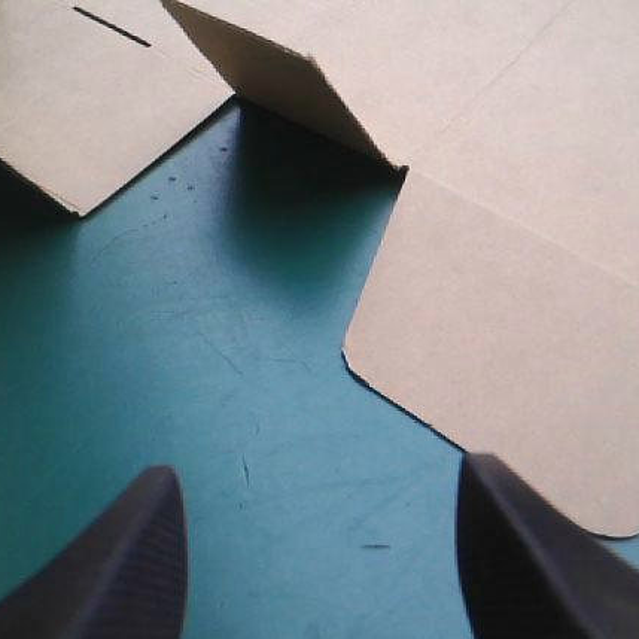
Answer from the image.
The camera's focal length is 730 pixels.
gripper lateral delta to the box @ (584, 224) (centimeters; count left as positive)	-11.9
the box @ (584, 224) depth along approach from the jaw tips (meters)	0.213
